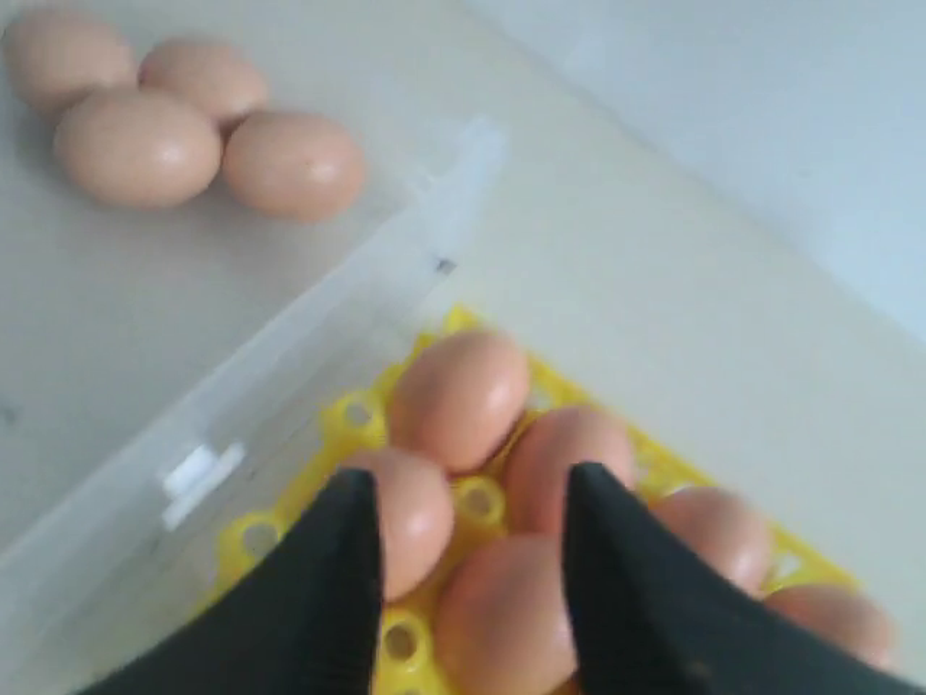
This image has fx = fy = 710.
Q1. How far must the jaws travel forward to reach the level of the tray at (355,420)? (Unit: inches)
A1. 4.1 inches.

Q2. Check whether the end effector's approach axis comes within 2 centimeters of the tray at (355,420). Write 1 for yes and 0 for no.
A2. 0

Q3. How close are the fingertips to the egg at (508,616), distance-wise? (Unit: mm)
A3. 83 millimeters.

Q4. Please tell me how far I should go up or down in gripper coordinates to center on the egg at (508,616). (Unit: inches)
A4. Down: 2.6 inches.

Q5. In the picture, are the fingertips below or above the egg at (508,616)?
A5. Above.

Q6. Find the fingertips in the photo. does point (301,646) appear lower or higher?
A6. Lower.

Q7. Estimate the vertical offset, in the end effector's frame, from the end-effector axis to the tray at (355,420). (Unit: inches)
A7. Down: 1.5 inches.

